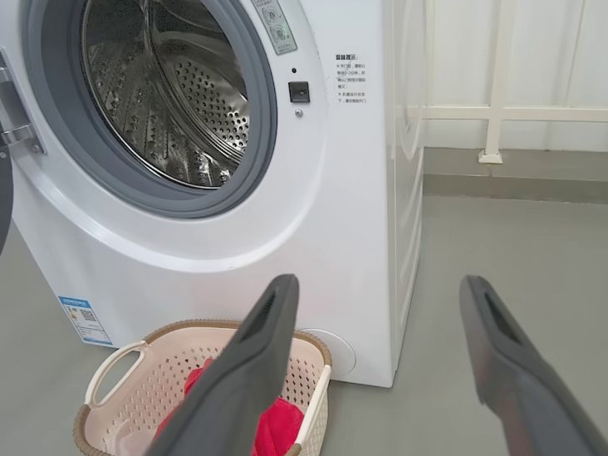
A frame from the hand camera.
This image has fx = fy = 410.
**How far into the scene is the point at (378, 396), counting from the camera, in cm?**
65.4

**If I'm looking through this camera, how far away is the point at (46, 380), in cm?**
81.2

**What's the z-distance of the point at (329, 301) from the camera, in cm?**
58.1

